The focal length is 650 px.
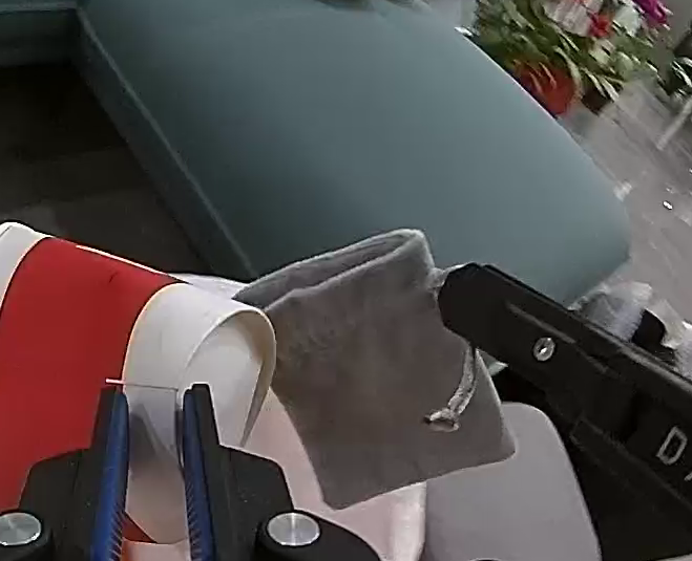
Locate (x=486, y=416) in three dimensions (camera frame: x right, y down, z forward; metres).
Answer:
(0.046, 0.042, 0.198)

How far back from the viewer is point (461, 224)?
752 mm

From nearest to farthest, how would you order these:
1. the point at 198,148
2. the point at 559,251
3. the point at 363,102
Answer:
the point at 198,148, the point at 363,102, the point at 559,251

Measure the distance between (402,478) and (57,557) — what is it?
14.2cm

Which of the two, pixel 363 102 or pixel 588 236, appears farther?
pixel 588 236

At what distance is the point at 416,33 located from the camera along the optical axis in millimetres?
1021

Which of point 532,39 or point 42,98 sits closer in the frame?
point 42,98

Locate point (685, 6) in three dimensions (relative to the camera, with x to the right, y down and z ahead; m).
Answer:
(2.822, -1.978, 4.266)

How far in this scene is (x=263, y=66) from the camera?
75.3 cm

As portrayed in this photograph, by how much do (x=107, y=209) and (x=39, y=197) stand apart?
119 millimetres

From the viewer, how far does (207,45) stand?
2.487 feet

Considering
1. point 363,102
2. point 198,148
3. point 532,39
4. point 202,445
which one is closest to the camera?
point 202,445

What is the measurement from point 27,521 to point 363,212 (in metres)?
0.61

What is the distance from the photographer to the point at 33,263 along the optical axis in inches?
5.86

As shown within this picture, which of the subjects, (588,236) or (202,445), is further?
(588,236)

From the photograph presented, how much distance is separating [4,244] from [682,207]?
367.3 cm

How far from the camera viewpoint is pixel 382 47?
90.9cm

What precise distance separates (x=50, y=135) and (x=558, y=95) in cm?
160.1

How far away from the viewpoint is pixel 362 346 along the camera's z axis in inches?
7.75

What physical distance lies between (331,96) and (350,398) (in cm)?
62.2

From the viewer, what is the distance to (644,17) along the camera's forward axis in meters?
2.02

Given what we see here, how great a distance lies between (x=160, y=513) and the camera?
0.443 feet

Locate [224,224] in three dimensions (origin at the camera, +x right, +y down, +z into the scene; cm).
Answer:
(-13.5, -6.2, 70.9)
